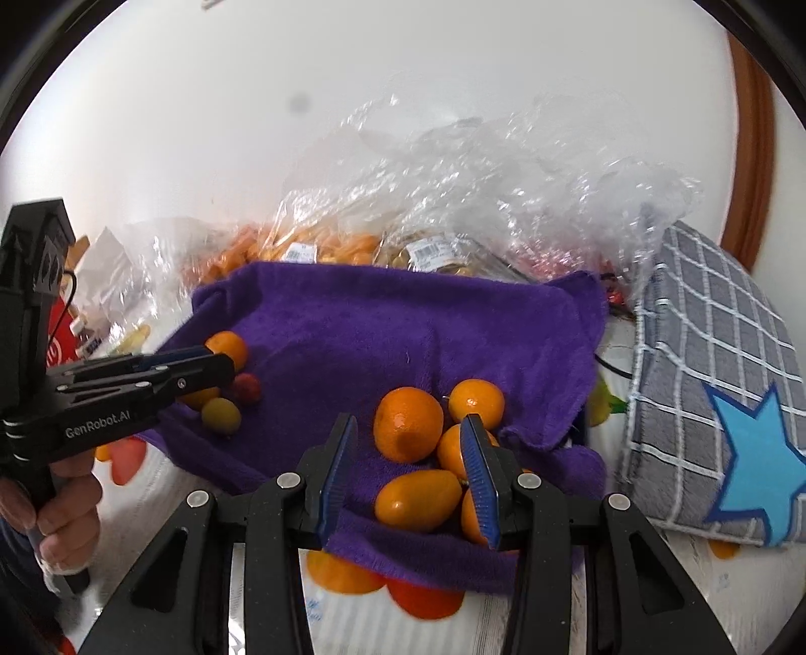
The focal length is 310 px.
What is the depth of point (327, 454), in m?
0.089
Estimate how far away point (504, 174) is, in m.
0.274
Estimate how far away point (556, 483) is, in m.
0.134
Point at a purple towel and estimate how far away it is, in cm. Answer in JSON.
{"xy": [393, 328], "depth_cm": 25.9}
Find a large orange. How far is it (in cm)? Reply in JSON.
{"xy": [408, 424], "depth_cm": 15.3}
